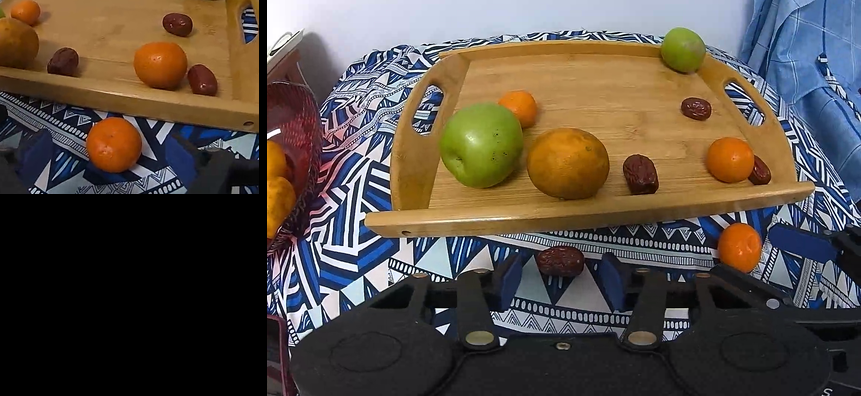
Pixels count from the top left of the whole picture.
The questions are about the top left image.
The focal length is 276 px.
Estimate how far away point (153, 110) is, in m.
0.190
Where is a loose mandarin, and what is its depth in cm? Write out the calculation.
Location: (113, 143)
Edges: (86, 145), (142, 145)
Apparent size = 142 − 86 = 56 px
Actual size ≈ 3.5 cm
Depth = focal length × actual size / apparent size = 276 × 3.5 / 56 = 17.2 cm
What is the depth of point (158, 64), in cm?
19.4
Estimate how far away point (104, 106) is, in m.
0.205
